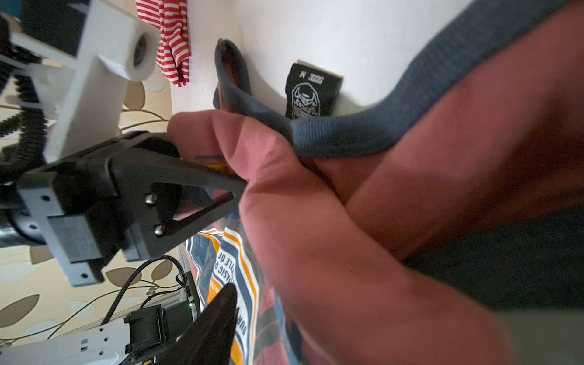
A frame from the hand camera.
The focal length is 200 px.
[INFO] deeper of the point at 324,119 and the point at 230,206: The point at 230,206
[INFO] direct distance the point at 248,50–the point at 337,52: 0.09 m
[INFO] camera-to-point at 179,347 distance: 0.06 m
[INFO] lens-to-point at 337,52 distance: 0.09 m
